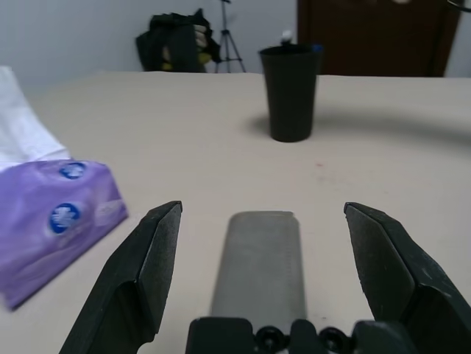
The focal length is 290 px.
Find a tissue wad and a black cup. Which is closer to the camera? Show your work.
Tissue wad: at (59, 206), depth ≈ 22.7 cm
Black cup: at (291, 66), depth ≈ 33.2 cm
Depths: 22.7 < 33.2
Closer: tissue wad
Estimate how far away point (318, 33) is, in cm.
197.2
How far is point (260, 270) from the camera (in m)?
0.19
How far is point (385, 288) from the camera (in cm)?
8.7
